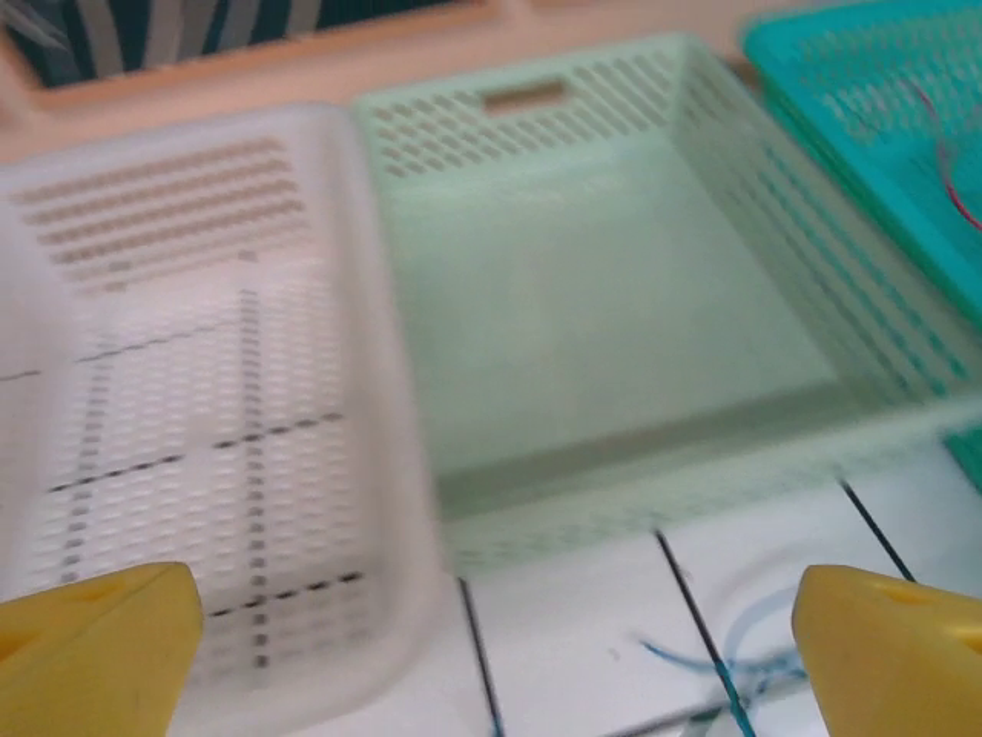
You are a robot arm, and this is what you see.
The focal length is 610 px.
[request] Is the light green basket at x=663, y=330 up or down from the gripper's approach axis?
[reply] The gripper should go down.
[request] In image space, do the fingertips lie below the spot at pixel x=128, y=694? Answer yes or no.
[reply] No.
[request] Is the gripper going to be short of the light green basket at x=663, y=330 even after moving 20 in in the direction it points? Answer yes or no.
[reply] no
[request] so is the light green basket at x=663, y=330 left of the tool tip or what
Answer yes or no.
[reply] no
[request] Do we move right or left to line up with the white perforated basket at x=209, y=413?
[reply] Should be left.
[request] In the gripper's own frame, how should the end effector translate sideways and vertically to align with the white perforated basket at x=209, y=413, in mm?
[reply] Go 172 mm left and 113 mm down.
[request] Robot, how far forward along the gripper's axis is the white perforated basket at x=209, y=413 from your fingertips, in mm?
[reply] I'd say 247 mm.
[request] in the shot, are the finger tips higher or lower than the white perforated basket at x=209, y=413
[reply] The finger tips are lower in the shot.
